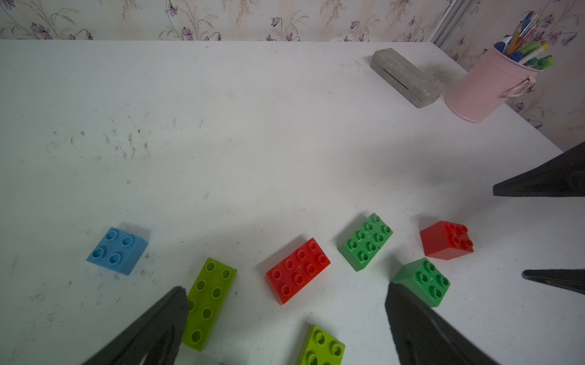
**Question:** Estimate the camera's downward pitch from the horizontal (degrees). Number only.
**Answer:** 56

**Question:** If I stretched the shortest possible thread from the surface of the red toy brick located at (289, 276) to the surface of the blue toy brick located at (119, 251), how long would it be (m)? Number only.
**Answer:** 0.118

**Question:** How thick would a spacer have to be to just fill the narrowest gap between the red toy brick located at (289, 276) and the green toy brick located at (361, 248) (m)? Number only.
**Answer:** 0.022

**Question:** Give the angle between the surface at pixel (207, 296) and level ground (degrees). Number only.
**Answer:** 2

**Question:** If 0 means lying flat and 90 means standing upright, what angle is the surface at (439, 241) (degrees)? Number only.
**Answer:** 81

